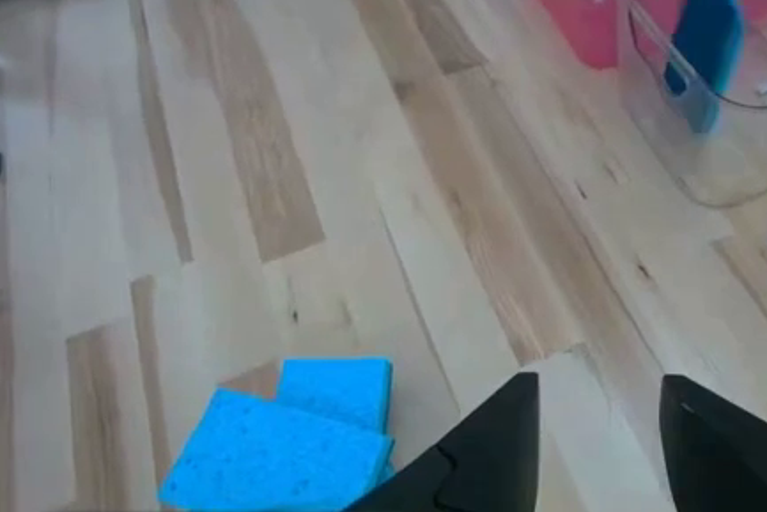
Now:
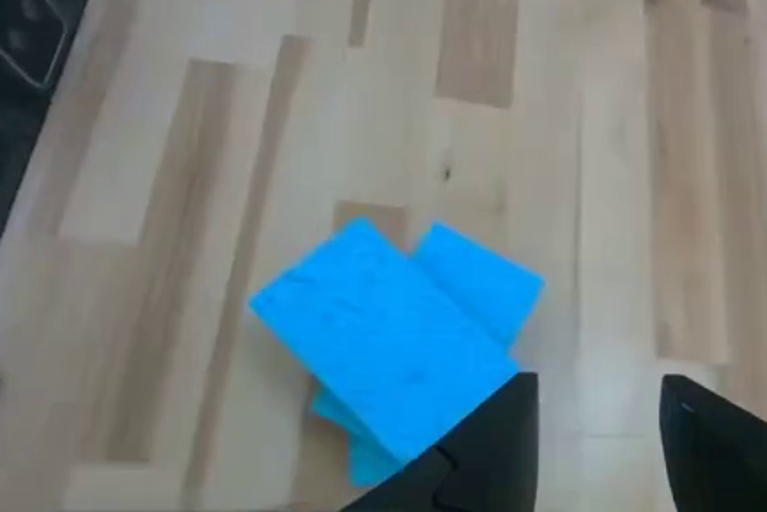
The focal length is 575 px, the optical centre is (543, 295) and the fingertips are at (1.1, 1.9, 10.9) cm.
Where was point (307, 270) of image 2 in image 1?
[193, 450]
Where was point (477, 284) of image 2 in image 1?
[334, 390]
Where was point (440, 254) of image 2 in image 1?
[297, 383]
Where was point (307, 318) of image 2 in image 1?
[205, 485]
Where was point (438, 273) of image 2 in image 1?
[300, 399]
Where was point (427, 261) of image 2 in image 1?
[289, 394]
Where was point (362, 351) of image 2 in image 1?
[256, 489]
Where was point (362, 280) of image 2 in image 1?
[240, 436]
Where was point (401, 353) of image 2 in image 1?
[286, 475]
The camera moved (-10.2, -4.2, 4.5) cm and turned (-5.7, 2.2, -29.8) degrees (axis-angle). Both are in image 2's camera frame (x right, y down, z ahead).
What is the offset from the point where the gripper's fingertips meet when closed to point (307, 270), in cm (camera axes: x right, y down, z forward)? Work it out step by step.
Match in image 1: (193, 450)
Lens distortion: small
Corrected for the turn = (193, 450) rotated by (5.7, -2.2, 29.8) degrees = (148, 194)
Parallax in x = 148 - 307 = -159 px
Pixels from centre = 148 - 543 = -395 px
Depth = (focal length * move right - pixels from centre * move ahead) / parallax = (575 * (-10.2) - (-395) * 4.5) / (-159) = (-5865 - (-1777.5)) / (-159) = -4087.5 / (-159) = 25.7 cm
Right of the camera = (x - centre x) * depth / focal length = (307 - 543) * 25.7 / 575 = -10.5 cm
Down from the camera = (y - centre y) * depth / focal length = (270 - 295) * 25.7 / 575 = -1.1 cm
Offset = (right, down, depth) - fingertips = (-10.5, -1.1, 25.7) - (1.1, 1.9, 10.9) = (-11.6, -3.0, 14.8) cm
Would the fingertips close on that exact spot? no
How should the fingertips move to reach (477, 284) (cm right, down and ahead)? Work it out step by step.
Match in image 1: (334, 390)
Lens distortion: small
Corrected for the turn = (334, 390) rotated by (5.7, -2.2, 29.8) degrees = (305, 212)
Parallax in x = 305 - 477 = -172 px
Pixels from centre = 305 - 543 = -238 px
Depth = (focal length * move right - pixels from centre * move ahead) / parallax = (575 * (-10.2) - (-238) * 4.5) / (-172) = (-5865 - (-1071)) / (-172) = -4794 / (-172) = 27.9 cm
Right of the camera = (x - centre x) * depth / focal length = (477 - 543) * 27.9 / 575 = -3.2 cm
Down from the camera = (y - centre y) * depth / focal length = (284 - 295) * 27.9 / 575 = -0.5 cm
Offset = (right, down, depth) - fingertips = (-3.2, -0.5, 27.9) - (1.1, 1.9, 10.9) = (-4.3, -2.4, 17.0) cm
Would the fingertips close on that exact spot? no
